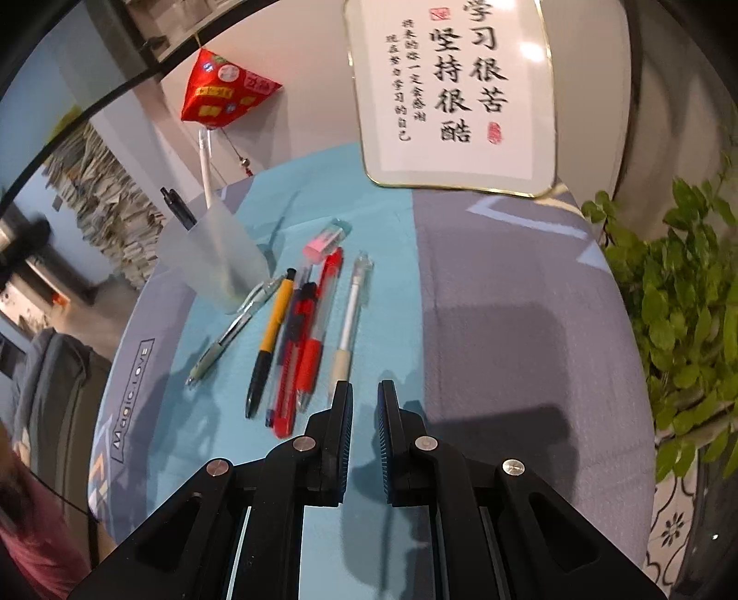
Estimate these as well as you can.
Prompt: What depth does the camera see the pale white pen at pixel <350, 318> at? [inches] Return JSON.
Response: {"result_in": 7.8}

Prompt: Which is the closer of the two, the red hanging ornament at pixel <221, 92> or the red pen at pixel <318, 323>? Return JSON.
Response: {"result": "red pen"}

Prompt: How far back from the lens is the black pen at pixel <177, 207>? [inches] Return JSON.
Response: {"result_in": 7.9}

